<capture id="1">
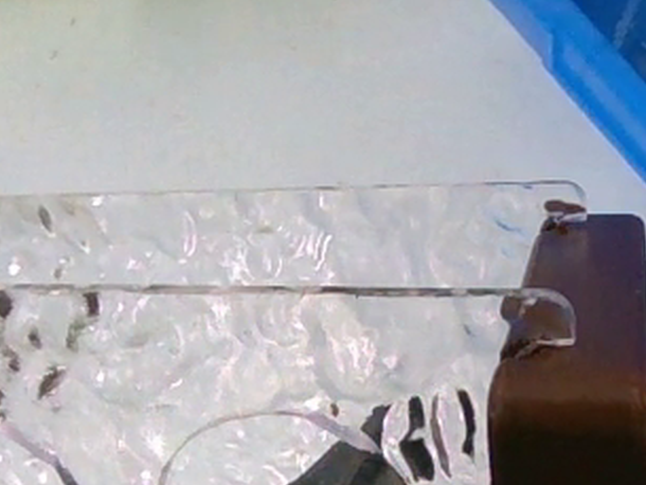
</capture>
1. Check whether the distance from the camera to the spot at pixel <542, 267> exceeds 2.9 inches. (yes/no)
Yes.
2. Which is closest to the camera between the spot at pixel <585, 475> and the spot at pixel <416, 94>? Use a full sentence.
In the comparison between the spot at pixel <585, 475> and the spot at pixel <416, 94>, the closer to the camera is the spot at pixel <585, 475>.
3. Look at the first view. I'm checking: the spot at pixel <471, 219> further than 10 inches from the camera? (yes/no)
No.
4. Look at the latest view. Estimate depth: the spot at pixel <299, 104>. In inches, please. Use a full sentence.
Along the camera's viewing axis, the spot at pixel <299, 104> is 15.5 inches out.
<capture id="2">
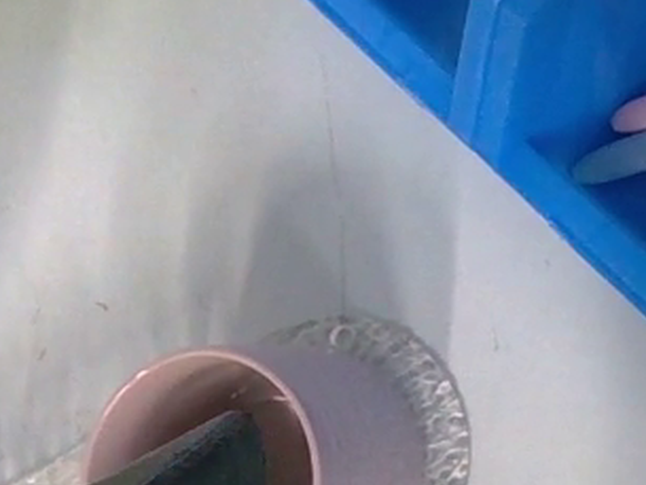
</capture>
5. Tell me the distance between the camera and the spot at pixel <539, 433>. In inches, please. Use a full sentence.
The distance from the camera to the spot at pixel <539, 433> comes out to 13.7 inches.
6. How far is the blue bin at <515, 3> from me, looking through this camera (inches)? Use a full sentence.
The z-distance from the camera to the blue bin at <515, 3> is 10.6 inches.
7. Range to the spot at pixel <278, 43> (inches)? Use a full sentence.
In camera coordinates, the spot at pixel <278, 43> has a depth of 17.1 inches.
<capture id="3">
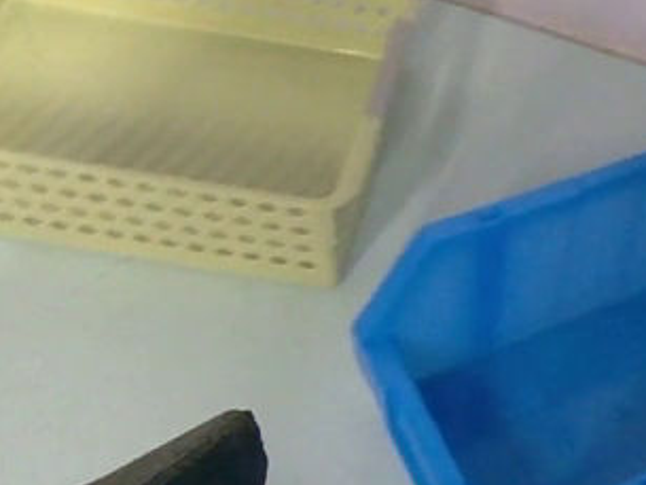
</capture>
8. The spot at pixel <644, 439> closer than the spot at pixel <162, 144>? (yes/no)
Yes.
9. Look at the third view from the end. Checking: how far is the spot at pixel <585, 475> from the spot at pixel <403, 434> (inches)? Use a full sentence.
The direct distance between the spot at pixel <585, 475> and the spot at pixel <403, 434> works out to 1.2 inches.
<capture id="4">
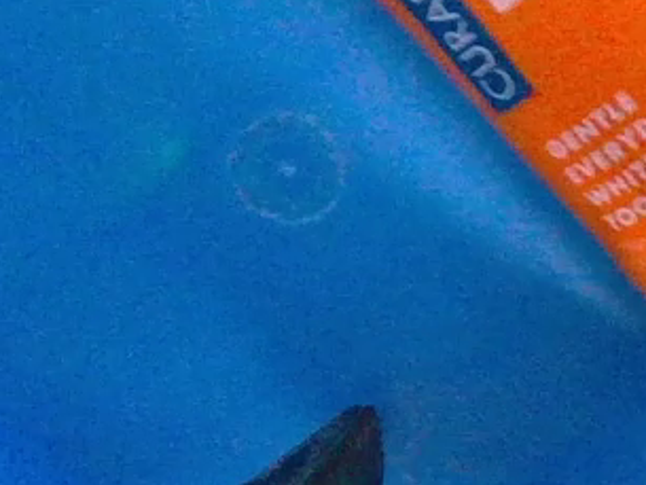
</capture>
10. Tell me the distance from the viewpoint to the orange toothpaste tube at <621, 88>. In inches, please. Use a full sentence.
From the lens, the orange toothpaste tube at <621, 88> is about 4.3 inches away.
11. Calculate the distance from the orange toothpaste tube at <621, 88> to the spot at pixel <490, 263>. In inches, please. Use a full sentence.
The estimated distance from the spot at pixel <490, 263> to the orange toothpaste tube at <621, 88> is 1.5 inches.
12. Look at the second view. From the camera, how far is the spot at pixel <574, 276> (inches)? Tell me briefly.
The depth of the spot at pixel <574, 276> is 13.9 inches.
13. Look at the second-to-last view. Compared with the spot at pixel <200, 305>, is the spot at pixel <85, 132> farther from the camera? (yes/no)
Yes.
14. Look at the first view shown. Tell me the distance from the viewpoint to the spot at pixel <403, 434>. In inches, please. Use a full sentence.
The camera sees the spot at pixel <403, 434> at a depth of 4.8 inches.
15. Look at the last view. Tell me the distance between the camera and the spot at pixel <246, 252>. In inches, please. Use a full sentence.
In camera coordinates, the spot at pixel <246, 252> has a depth of 5.7 inches.
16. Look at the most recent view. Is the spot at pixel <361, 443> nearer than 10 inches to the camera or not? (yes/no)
Yes.
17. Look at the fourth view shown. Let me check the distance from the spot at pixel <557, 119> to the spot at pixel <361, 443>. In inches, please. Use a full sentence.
Going straight from the spot at pixel <557, 119> to the spot at pixel <361, 443> covers 2.2 inches.
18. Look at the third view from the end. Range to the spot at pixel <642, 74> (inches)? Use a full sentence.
Measured from the camera, the spot at pixel <642, 74> is 13.5 inches away.
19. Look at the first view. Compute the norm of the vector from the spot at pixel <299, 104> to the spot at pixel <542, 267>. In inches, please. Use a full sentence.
The actual distance between the spot at pixel <299, 104> and the spot at pixel <542, 267> is close to 10.7 inches.
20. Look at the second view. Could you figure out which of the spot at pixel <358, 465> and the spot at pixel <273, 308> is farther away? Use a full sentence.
Given the spot at pixel <358, 465> and the spot at pixel <273, 308>, the farther one from the lens is the spot at pixel <273, 308>.
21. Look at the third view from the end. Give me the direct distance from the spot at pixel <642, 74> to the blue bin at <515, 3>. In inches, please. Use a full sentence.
Measured point to point, the spot at pixel <642, 74> and the blue bin at <515, 3> are 3.9 inches apart.
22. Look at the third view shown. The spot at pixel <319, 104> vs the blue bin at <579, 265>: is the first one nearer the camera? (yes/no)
No.
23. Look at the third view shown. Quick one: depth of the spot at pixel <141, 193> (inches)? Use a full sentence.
The spot at pixel <141, 193> is at a depth of 19.0 inches.
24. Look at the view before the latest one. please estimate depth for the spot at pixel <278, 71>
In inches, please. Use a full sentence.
The spot at pixel <278, 71> appears at a camera distance of 24.6 inches.
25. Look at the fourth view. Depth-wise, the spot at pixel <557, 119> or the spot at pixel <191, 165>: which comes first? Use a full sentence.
Of the spot at pixel <557, 119> and the spot at pixel <191, 165>, the camera is closer to the spot at pixel <557, 119>.
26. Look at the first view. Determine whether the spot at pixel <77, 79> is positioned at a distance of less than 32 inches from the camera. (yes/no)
Yes.
